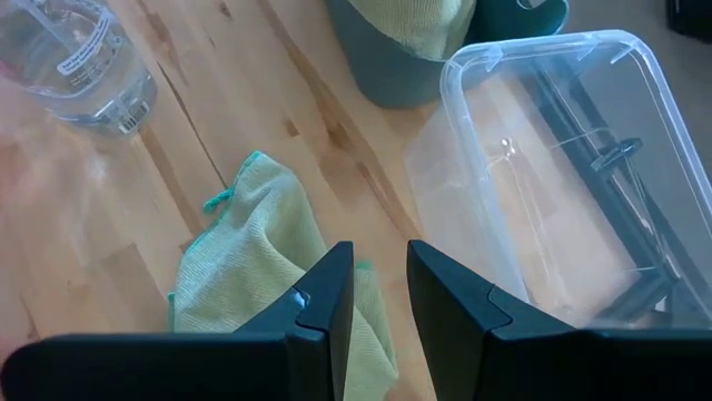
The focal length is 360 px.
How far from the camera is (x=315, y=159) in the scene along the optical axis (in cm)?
36.3

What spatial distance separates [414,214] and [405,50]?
0.541 ft

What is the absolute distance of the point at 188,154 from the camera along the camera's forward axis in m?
0.338

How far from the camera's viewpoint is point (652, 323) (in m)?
0.386

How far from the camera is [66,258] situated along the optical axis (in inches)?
11.75

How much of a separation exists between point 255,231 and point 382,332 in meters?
0.149

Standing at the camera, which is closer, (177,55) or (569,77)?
(569,77)

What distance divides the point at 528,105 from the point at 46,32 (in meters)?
0.452

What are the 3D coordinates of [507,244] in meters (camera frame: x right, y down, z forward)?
(0.094, 0.028, 0.222)

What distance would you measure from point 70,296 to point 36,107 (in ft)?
0.557

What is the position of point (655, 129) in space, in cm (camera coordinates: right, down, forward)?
(24.2, -5.5, 28.8)

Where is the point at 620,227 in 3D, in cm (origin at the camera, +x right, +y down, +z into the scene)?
(31.0, 3.5, 42.0)

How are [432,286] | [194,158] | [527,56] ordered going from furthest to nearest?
[194,158] > [527,56] > [432,286]

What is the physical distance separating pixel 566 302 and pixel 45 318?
487mm

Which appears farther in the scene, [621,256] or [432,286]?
[621,256]

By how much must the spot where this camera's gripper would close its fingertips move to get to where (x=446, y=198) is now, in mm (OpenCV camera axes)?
(66, -18, 193)

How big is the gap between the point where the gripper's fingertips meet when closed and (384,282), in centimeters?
25.2

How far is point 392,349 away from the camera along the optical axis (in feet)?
1.071

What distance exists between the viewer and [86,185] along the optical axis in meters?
0.313

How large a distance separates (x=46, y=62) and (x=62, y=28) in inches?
0.96

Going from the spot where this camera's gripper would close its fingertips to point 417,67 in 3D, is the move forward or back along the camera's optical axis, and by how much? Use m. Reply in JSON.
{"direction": "forward", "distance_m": 0.178}

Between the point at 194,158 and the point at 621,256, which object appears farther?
the point at 621,256

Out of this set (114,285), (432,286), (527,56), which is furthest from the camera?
(114,285)

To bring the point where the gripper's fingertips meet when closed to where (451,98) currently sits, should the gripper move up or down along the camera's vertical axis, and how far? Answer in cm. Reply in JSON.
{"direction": "up", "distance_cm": 8.4}

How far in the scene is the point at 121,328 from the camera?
11.69 inches

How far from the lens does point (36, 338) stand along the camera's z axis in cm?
28.3

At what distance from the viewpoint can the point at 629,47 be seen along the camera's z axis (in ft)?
0.929
